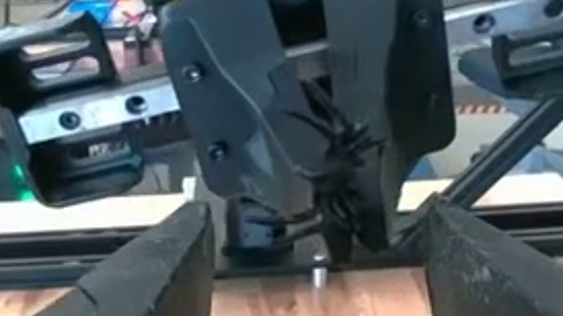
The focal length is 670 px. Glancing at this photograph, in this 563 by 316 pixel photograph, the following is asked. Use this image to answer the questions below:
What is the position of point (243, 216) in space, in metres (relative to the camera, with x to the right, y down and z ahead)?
(-0.035, 0.052, 0.601)

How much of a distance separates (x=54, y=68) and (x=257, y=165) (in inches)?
2.81

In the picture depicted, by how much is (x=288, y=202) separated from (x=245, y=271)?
46.0 centimetres

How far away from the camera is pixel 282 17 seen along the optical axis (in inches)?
7.20

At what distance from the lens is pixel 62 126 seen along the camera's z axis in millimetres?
192

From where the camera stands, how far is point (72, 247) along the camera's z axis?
25.07 inches

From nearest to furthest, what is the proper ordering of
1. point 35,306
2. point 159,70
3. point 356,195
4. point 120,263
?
point 120,263, point 356,195, point 159,70, point 35,306

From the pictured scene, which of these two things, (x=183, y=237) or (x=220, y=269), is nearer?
(x=183, y=237)

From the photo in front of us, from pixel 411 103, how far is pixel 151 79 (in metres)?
0.075

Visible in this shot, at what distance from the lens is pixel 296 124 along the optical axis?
0.141 metres

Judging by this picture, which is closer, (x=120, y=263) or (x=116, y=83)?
(x=120, y=263)

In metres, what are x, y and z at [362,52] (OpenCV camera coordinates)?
(0.019, -0.025, 0.154)

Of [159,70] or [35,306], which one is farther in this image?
[35,306]

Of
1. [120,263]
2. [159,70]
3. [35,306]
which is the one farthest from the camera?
[35,306]

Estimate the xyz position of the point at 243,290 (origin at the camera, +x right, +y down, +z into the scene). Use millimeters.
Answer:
(-34, 114, 585)

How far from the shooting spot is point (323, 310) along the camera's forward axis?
55.7 centimetres

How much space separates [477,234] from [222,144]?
3.93 inches

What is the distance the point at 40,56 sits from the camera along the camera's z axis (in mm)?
191

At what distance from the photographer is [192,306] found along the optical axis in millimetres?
87

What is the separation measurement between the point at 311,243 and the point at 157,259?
539mm

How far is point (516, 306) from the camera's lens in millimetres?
77

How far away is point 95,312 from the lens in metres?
0.069

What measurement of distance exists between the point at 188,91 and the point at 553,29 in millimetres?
111
